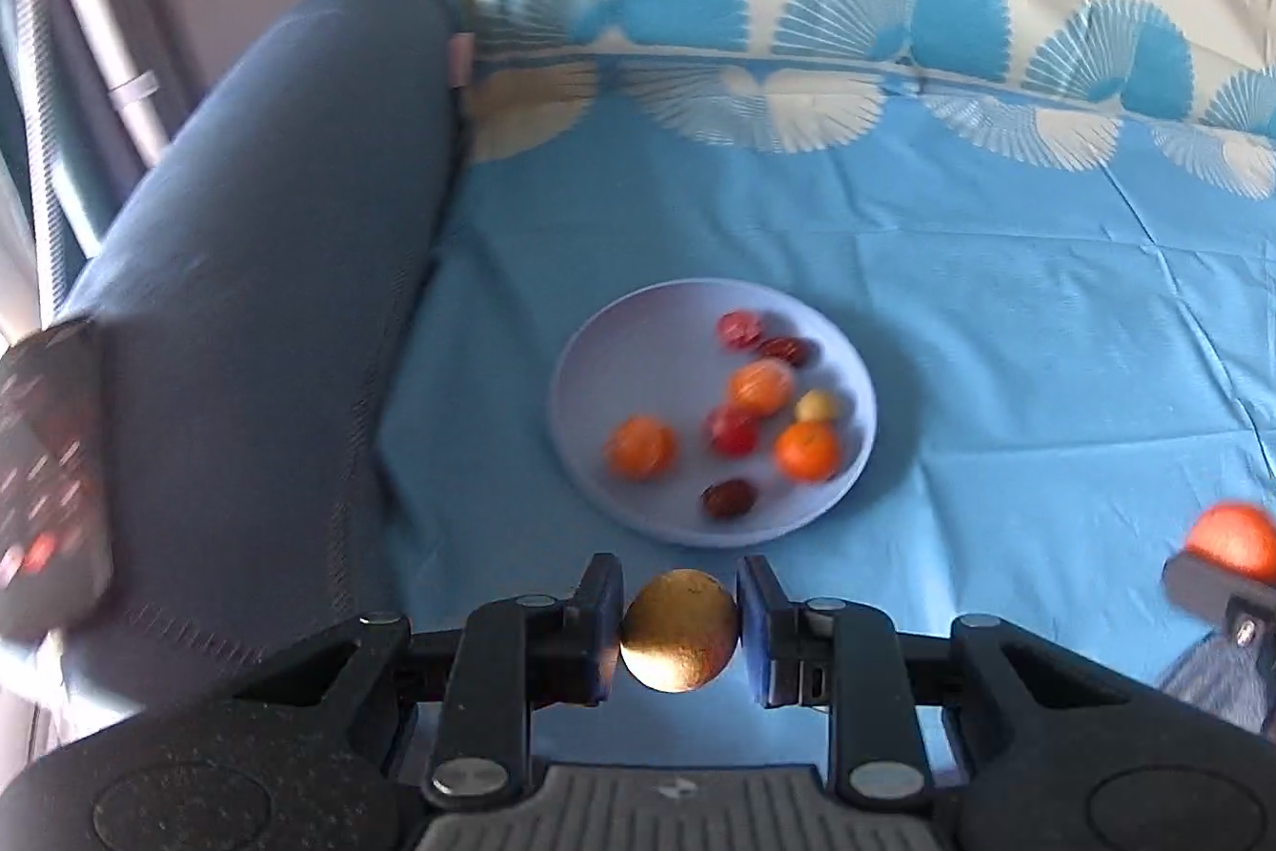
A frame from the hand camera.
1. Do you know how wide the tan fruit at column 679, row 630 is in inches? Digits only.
0.9
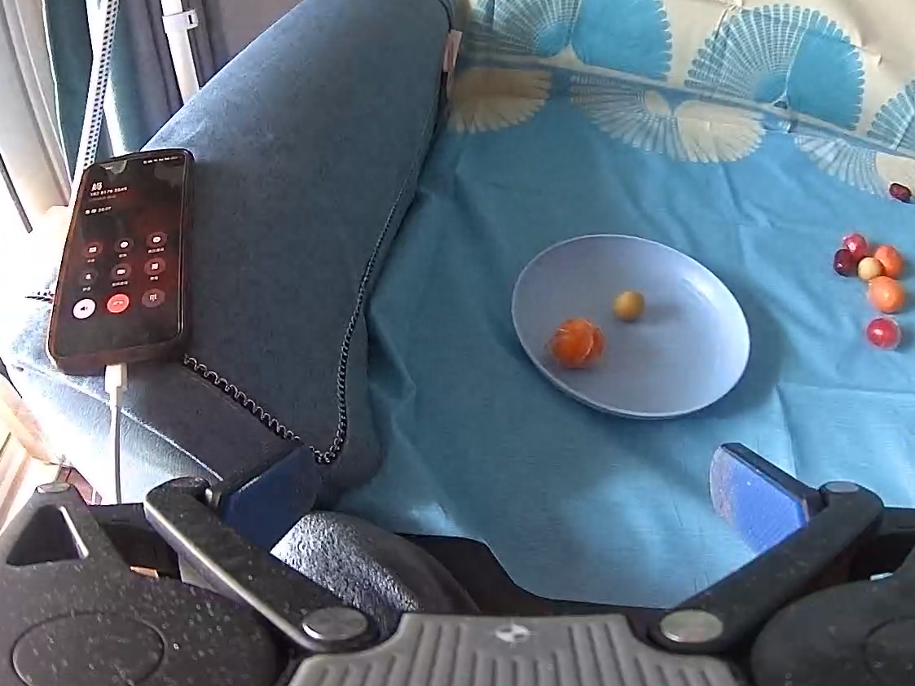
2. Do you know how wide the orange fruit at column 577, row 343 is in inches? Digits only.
1.6
